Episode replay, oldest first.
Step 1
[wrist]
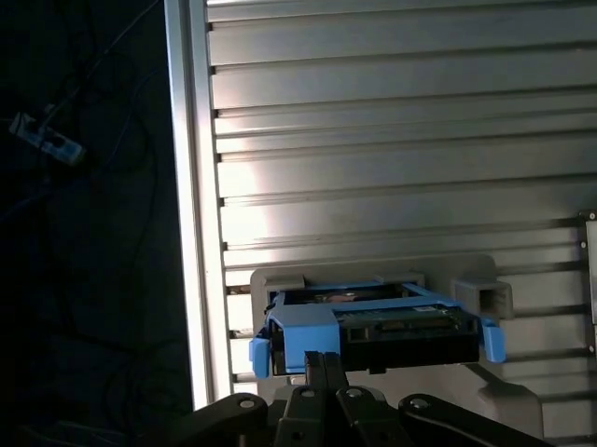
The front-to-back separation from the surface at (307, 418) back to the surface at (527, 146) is twenty-four centimetres.
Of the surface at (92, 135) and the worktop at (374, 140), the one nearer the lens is the worktop at (374, 140).
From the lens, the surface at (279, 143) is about thirty-three centimetres away.
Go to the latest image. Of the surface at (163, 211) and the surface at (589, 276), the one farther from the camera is the surface at (163, 211).
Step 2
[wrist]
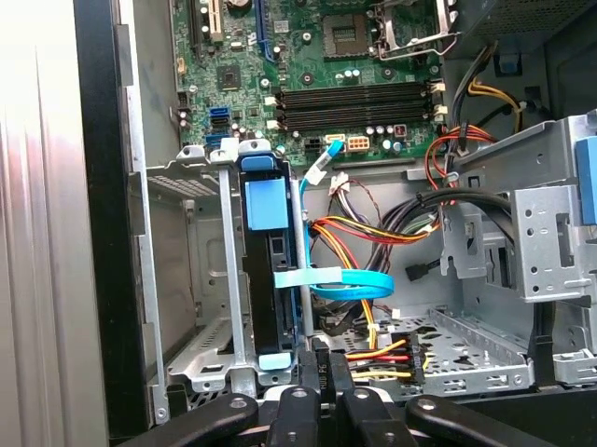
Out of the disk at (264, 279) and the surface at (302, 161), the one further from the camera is the surface at (302, 161).
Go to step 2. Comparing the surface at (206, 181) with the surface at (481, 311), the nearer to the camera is the surface at (206, 181).
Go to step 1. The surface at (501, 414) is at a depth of nineteen centimetres.
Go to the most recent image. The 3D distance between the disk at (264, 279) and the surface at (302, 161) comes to seventeen centimetres.
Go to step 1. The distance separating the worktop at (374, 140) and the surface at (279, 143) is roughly eight centimetres.
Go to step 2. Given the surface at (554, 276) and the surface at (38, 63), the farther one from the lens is the surface at (38, 63).
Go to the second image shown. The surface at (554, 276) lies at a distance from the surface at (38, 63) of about forty-six centimetres.
